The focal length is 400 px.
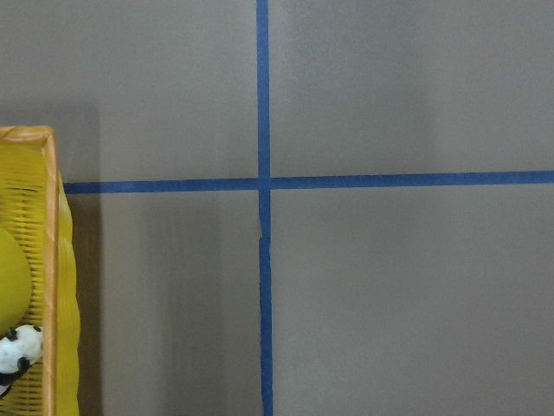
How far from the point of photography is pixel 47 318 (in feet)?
0.92

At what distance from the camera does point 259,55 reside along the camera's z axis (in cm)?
34.4

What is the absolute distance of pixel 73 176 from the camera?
35.5 cm

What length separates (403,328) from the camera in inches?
12.92

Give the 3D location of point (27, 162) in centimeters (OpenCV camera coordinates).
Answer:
(-19.5, -3.4, 31.1)

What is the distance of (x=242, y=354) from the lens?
0.34m

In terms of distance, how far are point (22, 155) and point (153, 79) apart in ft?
0.40

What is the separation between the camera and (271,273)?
1.111 ft

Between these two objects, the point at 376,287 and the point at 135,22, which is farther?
the point at 135,22

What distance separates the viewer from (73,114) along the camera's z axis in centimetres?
35.7

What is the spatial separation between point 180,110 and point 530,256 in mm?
315

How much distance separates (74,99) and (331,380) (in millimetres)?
331

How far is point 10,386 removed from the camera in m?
0.34

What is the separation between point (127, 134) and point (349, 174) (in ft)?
0.64

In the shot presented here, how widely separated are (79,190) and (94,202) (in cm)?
1.8

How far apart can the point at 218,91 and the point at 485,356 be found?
1.021ft

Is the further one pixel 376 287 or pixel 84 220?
pixel 84 220

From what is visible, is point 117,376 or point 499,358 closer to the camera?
point 499,358

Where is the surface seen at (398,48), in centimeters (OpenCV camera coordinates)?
(10.0, -13.2, 33.3)

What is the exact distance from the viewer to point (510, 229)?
323 mm

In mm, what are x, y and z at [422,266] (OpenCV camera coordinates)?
(119, 49, 328)
